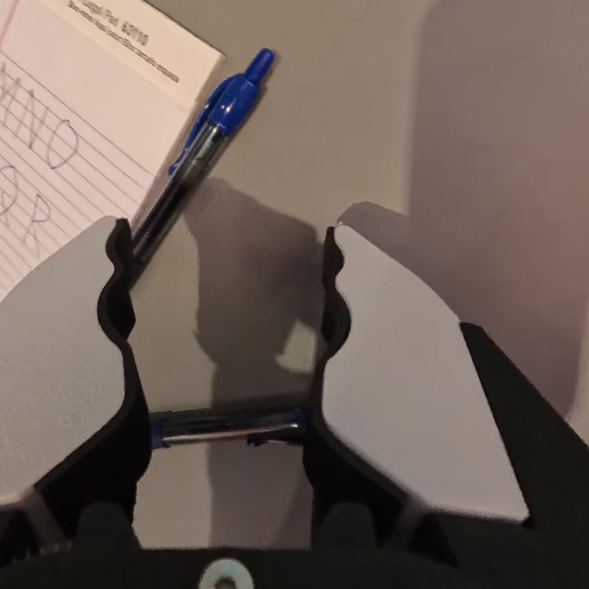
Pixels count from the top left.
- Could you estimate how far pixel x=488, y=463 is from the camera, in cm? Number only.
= 7.2
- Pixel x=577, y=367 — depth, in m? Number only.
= 0.144
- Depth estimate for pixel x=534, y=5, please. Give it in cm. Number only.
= 13.1
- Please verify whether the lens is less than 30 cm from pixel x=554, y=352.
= Yes.
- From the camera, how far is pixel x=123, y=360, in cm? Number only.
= 7.8
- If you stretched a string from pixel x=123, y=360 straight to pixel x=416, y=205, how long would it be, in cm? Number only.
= 10.4
